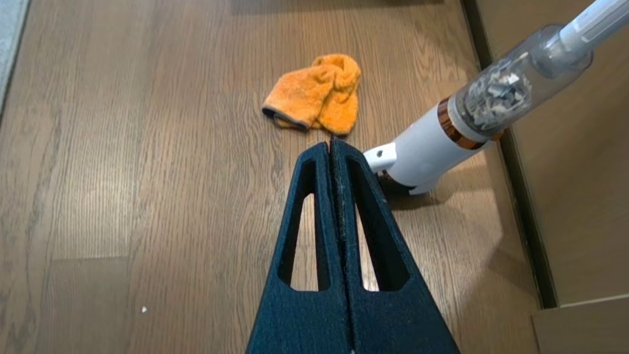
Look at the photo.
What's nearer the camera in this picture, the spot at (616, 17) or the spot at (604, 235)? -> spot at (616, 17)
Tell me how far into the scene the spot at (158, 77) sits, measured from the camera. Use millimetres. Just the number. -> 794
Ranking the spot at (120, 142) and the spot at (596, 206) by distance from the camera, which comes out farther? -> spot at (120, 142)
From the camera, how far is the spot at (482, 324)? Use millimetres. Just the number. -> 646
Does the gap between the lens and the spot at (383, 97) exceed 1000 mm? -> no
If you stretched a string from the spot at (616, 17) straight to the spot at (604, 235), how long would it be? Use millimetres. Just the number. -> 267
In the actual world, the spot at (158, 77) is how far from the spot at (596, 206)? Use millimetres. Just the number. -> 736
